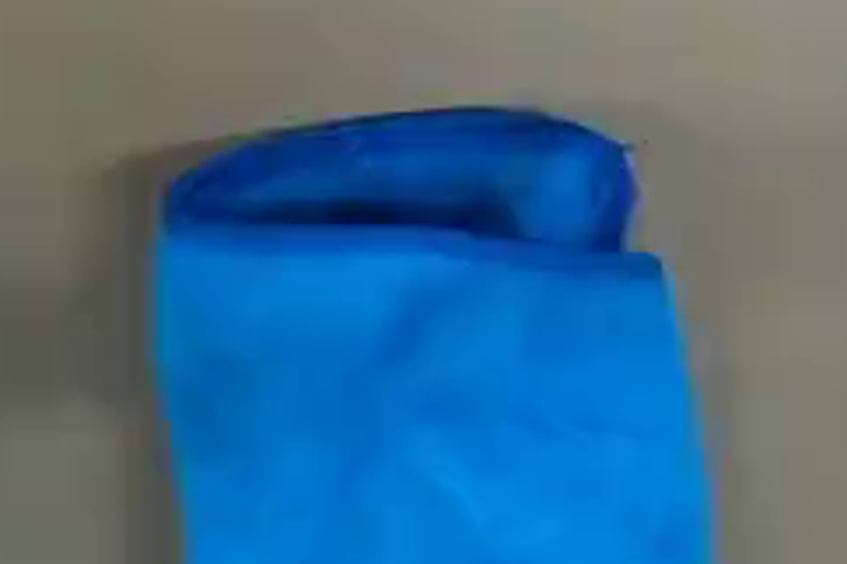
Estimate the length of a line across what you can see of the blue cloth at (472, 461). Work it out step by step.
Physical span: about 10.8 cm
Edges: (175, 467), (700, 458)
Span in pixels = sqrt((700 - 175)^2 + (467 - 458)^2) = 525 px
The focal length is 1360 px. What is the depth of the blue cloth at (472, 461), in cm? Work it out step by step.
Depth = focal length * physical span / span in pixels = 1360 * 10.8 / 525 = 28.0 cm
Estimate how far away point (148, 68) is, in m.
0.276
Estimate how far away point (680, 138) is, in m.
0.291
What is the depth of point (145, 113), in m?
0.279
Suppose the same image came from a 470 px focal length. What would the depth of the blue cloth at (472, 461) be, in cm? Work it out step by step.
Depth = focal length * physical span / span in pixels = 470 * 10.8 / 525 = 9.7 cm
